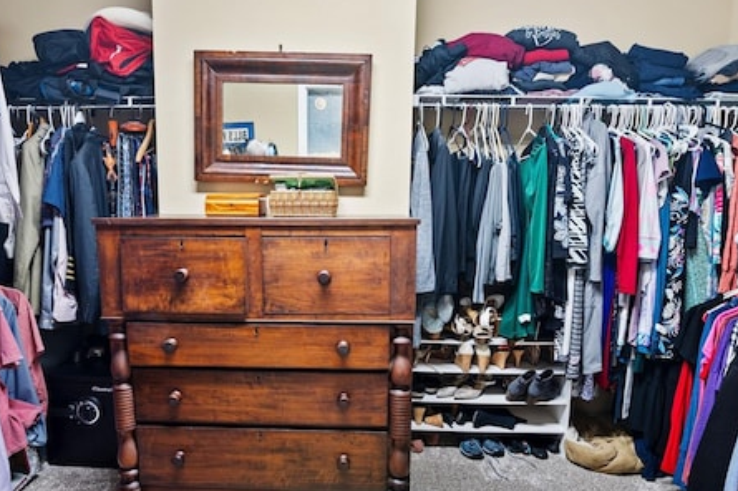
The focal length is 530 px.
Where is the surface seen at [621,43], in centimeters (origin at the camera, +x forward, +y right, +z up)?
(277, 122, 97)

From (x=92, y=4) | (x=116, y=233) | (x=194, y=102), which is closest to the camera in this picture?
(x=116, y=233)

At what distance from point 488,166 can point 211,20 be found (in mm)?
1264

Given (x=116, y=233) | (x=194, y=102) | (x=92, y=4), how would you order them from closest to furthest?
(x=116, y=233) → (x=194, y=102) → (x=92, y=4)

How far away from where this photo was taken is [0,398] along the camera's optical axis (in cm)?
187

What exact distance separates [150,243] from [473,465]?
5.46ft

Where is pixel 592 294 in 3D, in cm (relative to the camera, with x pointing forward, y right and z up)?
(231, 93, -21)

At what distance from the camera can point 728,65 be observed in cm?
248

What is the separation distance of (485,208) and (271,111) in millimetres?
974

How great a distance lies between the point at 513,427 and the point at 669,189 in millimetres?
1215

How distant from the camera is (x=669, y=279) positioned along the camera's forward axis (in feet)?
7.41

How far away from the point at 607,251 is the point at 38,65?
262cm

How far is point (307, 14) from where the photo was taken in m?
2.09

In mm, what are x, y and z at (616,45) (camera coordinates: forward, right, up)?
(2772, 1196, 968)

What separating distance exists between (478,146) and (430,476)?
1.45m

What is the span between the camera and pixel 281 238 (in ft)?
5.38

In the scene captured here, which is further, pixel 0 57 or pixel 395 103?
pixel 0 57

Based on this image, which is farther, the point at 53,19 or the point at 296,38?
the point at 53,19

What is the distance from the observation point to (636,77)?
8.36 feet

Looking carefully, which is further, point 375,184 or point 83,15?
point 83,15

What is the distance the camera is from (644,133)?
7.97 ft

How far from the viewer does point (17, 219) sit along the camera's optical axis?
6.76ft

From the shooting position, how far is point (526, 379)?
7.94 ft
